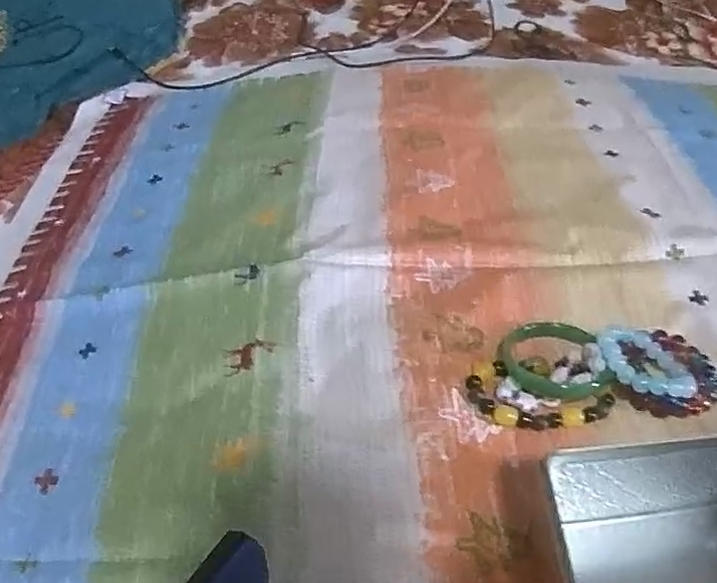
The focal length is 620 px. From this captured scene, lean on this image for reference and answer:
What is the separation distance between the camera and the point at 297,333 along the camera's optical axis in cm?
41.8

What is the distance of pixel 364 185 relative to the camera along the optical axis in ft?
1.815

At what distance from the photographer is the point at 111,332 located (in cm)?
44.0

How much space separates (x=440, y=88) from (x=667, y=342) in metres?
0.435

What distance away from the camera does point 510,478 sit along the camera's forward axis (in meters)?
0.323

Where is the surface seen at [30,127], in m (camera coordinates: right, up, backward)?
(-0.457, 0.228, -0.738)

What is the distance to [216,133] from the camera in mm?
659

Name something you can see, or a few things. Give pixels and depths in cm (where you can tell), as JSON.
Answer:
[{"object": "teal garment", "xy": [48, 17], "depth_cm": 81.4}, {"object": "floral bedspread", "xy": [706, 17], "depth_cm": 86.4}, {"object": "striped cloth", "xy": [204, 329], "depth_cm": 43.0}, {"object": "pale blue bead bracelet", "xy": [641, 364]}, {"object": "green bangle", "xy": [550, 359]}]

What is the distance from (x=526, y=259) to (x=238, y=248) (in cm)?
23.0

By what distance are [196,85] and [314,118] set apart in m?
0.222

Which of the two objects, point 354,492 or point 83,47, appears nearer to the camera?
point 354,492

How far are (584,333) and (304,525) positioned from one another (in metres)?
0.228

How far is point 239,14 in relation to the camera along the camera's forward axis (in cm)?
91.6

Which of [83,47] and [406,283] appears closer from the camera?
[406,283]

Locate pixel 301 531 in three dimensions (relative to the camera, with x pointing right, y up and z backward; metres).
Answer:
(-0.034, -0.122, -0.304)

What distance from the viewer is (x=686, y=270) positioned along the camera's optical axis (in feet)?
1.434

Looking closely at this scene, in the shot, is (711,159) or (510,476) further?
(711,159)

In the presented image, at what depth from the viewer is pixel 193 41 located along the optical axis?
0.881 meters
